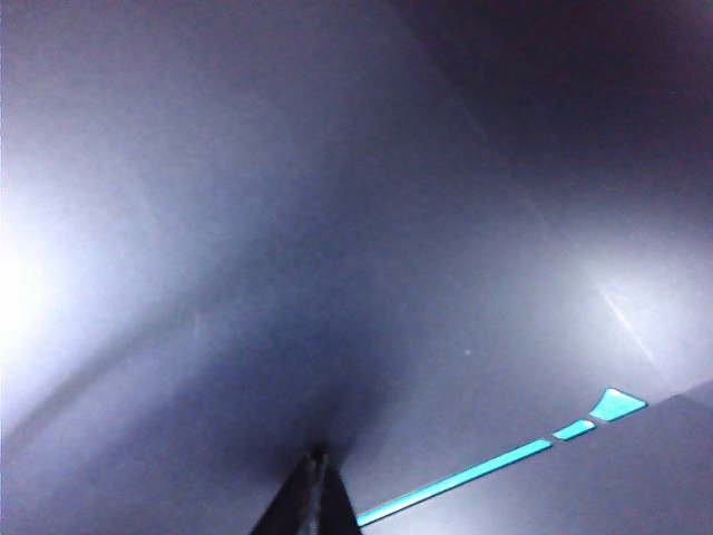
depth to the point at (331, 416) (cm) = 10.7
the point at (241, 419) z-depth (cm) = 10.3
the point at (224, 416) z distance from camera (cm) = 10.3
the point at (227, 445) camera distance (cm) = 10.2
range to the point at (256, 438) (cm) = 10.3
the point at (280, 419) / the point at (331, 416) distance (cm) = 1.1
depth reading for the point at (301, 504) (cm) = 8.2
